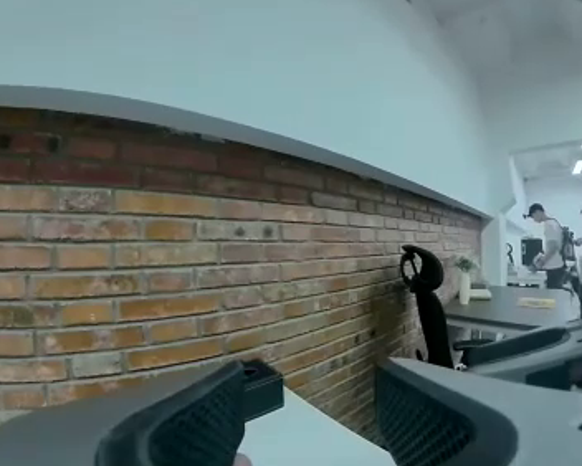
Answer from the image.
**Question:** From the camera, how far is the surface at (169, 299), in cm?
**Answer:** Around 52.4 cm.

**Question:** From the camera, how far is the surface at (189, 50), in cm?
**Answer:** Around 43.0 cm.

**Question:** From the camera, how far is the surface at (270, 212), in cm?
**Answer:** Around 69.5 cm.

**Question:** From the camera, how far is the surface at (324, 268), in cm?
**Answer:** Around 80.6 cm.

**Question:** From the camera, how far is the surface at (215, 280), in cm?
**Answer:** Around 59.3 cm.

**Question:** From the camera, how far is the surface at (316, 397), in cm?
**Answer:** Around 75.3 cm.

**Question:** What's the depth to the surface at (356, 387), in cm?
**Answer:** 87.4 cm.

